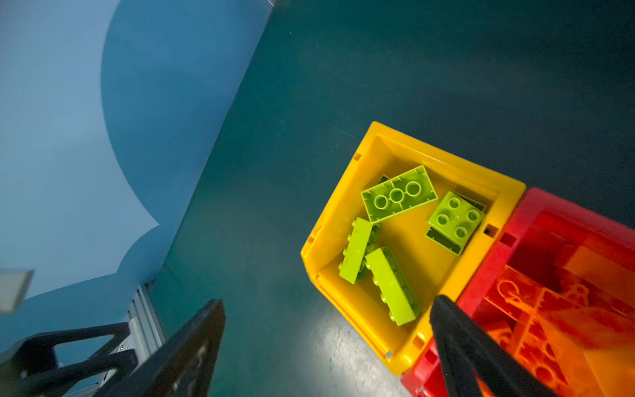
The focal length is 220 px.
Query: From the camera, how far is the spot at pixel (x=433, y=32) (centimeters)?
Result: About 27.2 cm.
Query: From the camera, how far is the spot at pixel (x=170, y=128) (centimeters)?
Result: About 44.5 cm.
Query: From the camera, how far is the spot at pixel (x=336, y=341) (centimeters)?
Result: About 26.7 cm.
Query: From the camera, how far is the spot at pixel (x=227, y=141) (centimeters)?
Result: About 46.9 cm.
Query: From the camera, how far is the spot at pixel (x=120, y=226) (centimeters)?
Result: About 46.3 cm.
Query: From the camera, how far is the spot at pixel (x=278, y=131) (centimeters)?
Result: About 39.0 cm.
